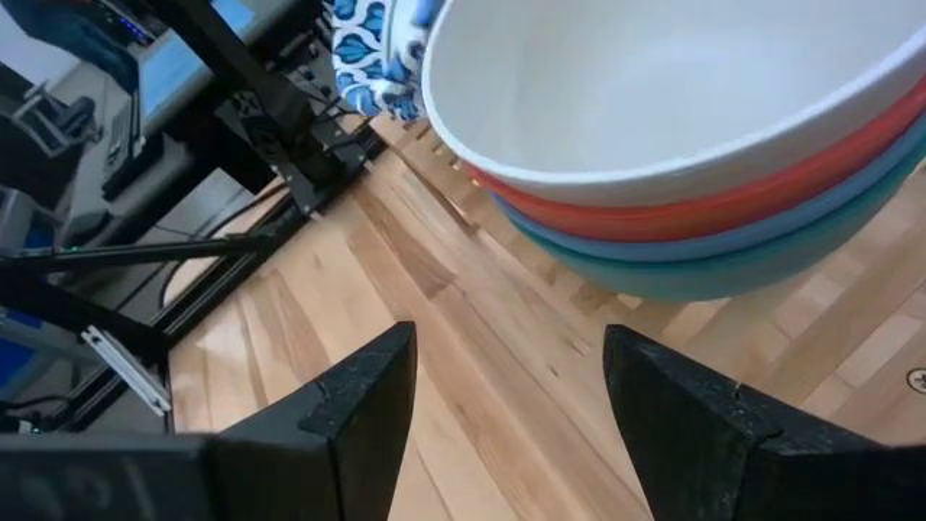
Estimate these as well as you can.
Query: If the photo were mistakenly rotated 180 degrees and then flipped top-to-bottom, which side of centre would the red bowl at (753,203) be on, left or right?
Result: left
Query: If the blue bowl at (724,238) were pushed sideways toward the image's nearest edge, would it go left or right?
Result: right
Query: To grab the red bowl at (753,203), should the gripper move toward the right or left side of the image?
Result: right
